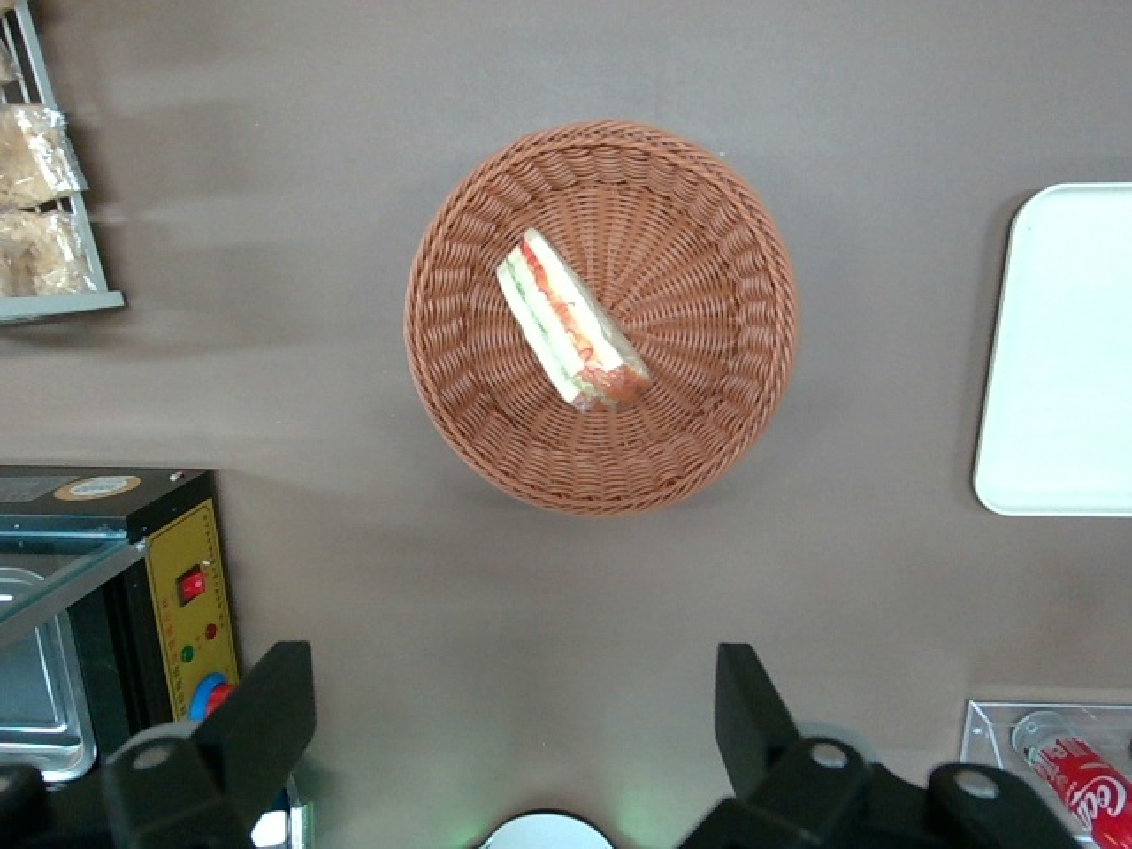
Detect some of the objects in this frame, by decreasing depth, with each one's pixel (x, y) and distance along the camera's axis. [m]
white tray: [1056, 441], 0.566 m
red soda can: [1090, 787], 0.546 m
packaged bread: [46, 255], 0.537 m
brown wicker basket: [678, 248], 0.530 m
black and yellow oven: [115, 611], 0.509 m
packaged bread: [589, 363], 0.449 m

